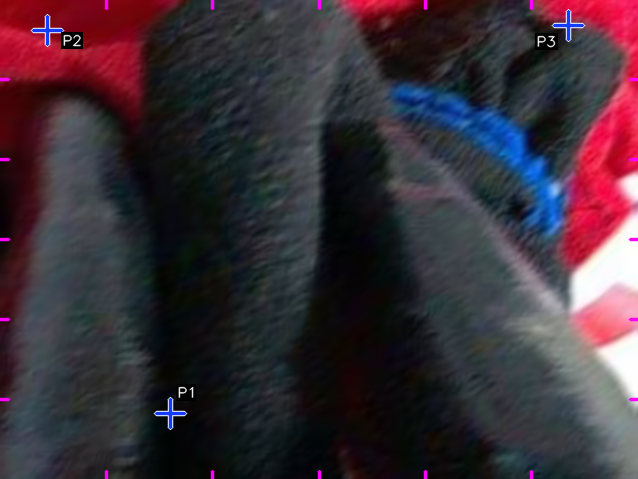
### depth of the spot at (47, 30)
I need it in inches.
4.2

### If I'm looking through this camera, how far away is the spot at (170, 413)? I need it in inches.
2.5

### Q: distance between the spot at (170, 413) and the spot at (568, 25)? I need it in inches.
3.6

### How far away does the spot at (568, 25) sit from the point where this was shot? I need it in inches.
5.3

